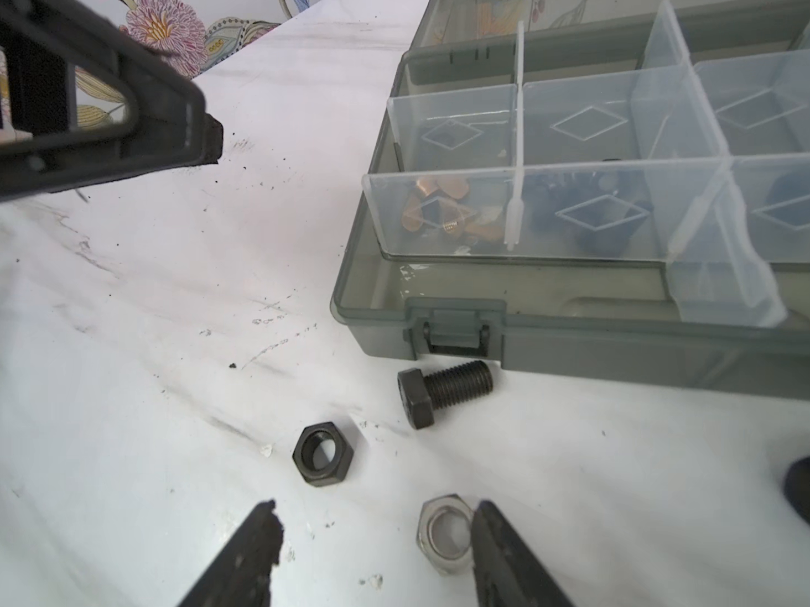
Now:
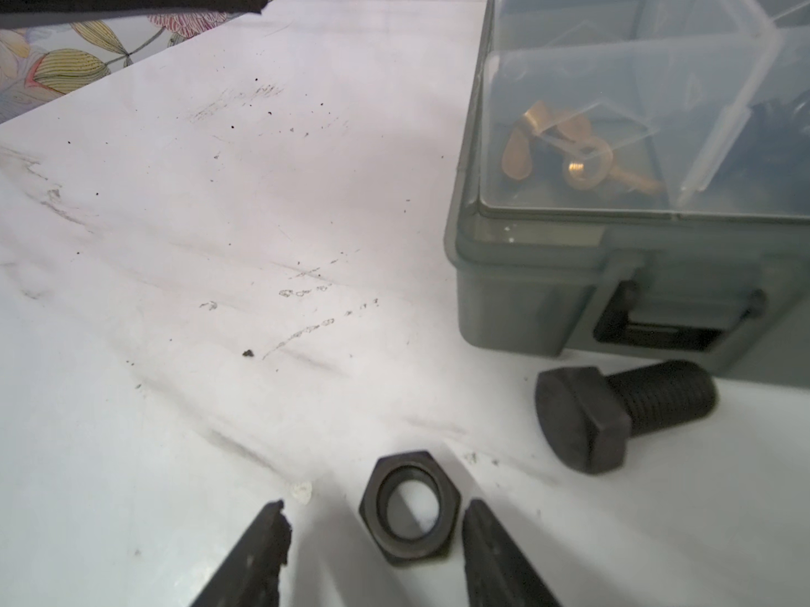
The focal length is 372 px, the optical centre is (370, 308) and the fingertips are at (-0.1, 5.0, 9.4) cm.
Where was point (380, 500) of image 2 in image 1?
[305, 450]
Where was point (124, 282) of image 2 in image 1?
[145, 317]
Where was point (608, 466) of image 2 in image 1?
[425, 425]
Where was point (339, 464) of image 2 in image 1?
[288, 433]
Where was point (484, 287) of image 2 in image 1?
[355, 329]
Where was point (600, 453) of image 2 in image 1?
[417, 418]
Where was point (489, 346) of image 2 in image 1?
[378, 355]
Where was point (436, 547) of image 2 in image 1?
[330, 472]
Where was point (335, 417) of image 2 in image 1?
[286, 404]
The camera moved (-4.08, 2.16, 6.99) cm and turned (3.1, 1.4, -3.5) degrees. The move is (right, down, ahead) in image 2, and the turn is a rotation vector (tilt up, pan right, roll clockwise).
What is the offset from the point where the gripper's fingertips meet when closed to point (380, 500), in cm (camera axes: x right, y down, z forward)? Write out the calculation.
Match in image 1: (305, 450)
Lens distortion: small
With the camera's turn undone = (305, 450) rotated by (-3.1, -1.4, 3.5) degrees = (285, 470)
Shift in x = 285 − 380 = -95 px
Pixels from centre = 285 − 370 = -85 px
Depth = (focal length × move right − pixels from centre × move ahead) / shift = (372 × (-4.08) − (-85) × 6.99) / (-95) = (-1517.76 − (-594.15)) / (-95) = -923.61 / (-95) = 9.7 cm
Right of the camera ≈ 0.3 cm
Down from the camera ≈ 4.7 cm
Offset = (right, down, depth) − fingertips = (0.3, 4.7, 9.7) − (-0.1, 5.0, 9.4) = (0.4, -0.3, 0.3) cm
Between the fingers? yes
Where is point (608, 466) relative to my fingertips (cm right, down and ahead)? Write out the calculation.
Match in image 1: (425, 425)
Lens distortion: small
With the camera's turn undone = (425, 425) rotated by (-3.1, -1.4, 3.5) degrees = (409, 450)
Shift in x = 409 − 608 = -199 px
Pixels from centre = 409 − 370 = 39 px
Depth = (focal length × move right − pixels from centre × move ahead) / shift = (372 × (-4.08) − 39 × 6.99) / (-199) = (-1517.76 − 272.61) / (-199) = -1790.37 / (-199) = 9.0 cm
Right of the camera ≈ 5.8 cm
Down from the camera ≈ 3.6 cm
Offset = (right, down, depth) − fingertips = (5.8, 3.6, 9.0) − (-0.1, 5.0, 9.4) = (5.9, -1.4, -0.4) cm
Between the fingers? no
